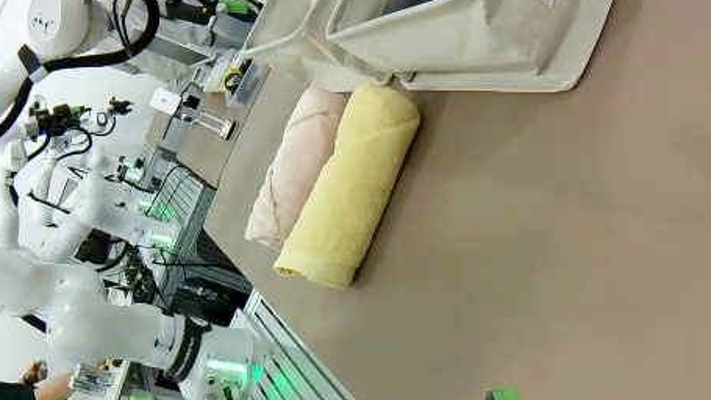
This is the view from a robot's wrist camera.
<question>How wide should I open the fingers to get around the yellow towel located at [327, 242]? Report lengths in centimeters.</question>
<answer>About 7.2 cm.</answer>
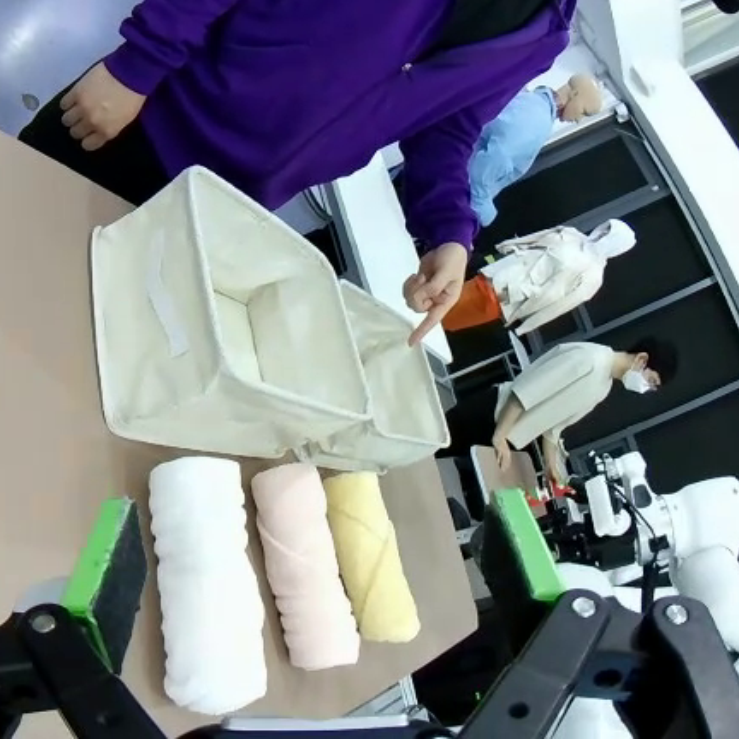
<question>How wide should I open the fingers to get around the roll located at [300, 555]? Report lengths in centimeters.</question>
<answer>About 7.2 cm.</answer>
